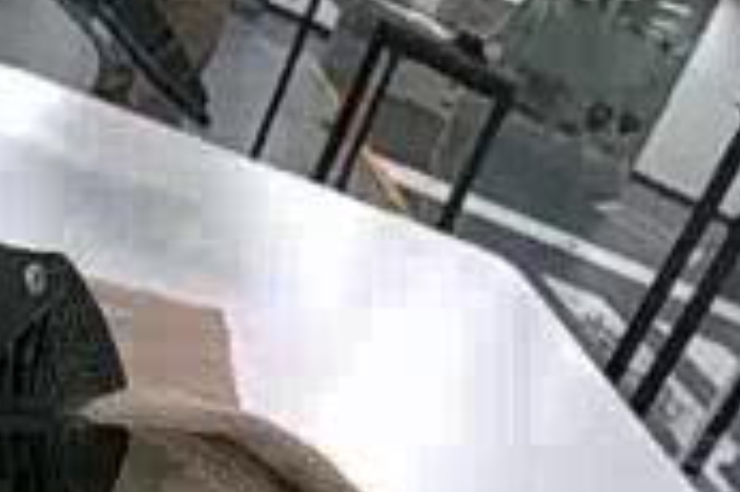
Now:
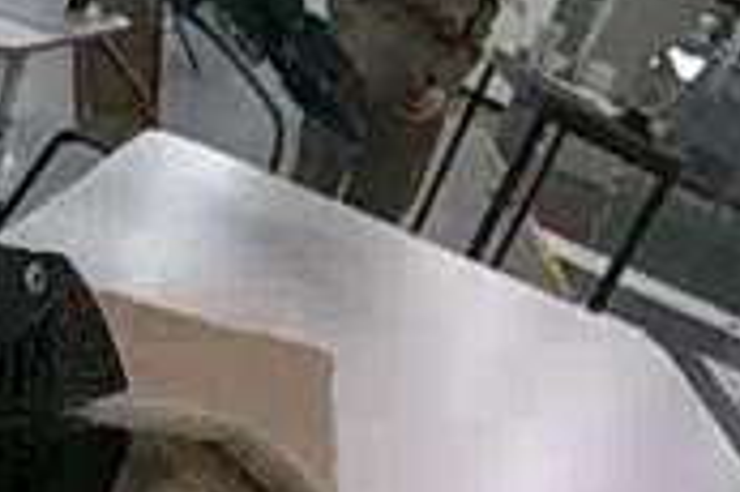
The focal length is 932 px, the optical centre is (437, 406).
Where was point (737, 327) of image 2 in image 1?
[575, 246]
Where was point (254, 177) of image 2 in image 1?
[107, 118]
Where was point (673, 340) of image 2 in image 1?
[526, 265]
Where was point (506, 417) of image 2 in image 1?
[377, 336]
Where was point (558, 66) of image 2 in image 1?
out of view
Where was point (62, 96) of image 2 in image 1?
out of view
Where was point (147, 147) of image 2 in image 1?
out of view
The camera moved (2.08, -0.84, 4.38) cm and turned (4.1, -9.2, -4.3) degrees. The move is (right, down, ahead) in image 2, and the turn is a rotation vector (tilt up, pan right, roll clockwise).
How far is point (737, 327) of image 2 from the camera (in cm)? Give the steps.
Match in image 1: (575, 246)
Lens distortion: small
With the camera's turn undone = (575, 246) rotated by (-4.1, 9.2, 4.3) degrees = (741, 326)
Disparity in x = 741 - 737 = 4 px, too small to triangulate
Depth by eye: about 620.6 cm
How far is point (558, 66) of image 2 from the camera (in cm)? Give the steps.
Match in image 1: out of view, so can't triangulate
Depth by eye: about 274.0 cm
